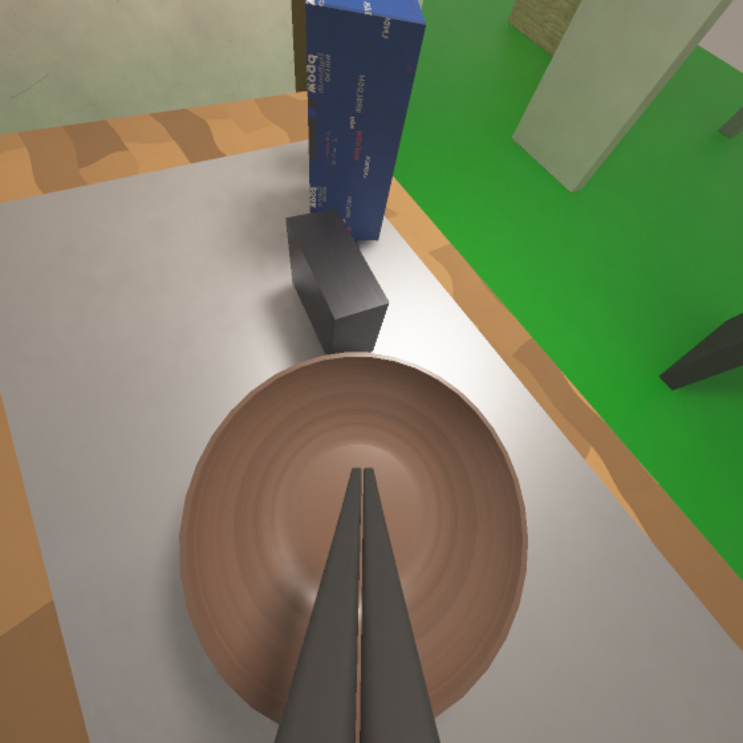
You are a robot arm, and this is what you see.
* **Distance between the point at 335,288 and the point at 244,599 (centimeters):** 17
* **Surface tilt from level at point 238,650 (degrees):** 58
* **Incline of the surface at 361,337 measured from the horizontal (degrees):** 90
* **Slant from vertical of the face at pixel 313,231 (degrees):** 90
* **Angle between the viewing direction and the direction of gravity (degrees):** 26
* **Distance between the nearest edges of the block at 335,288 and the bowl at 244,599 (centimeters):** 1
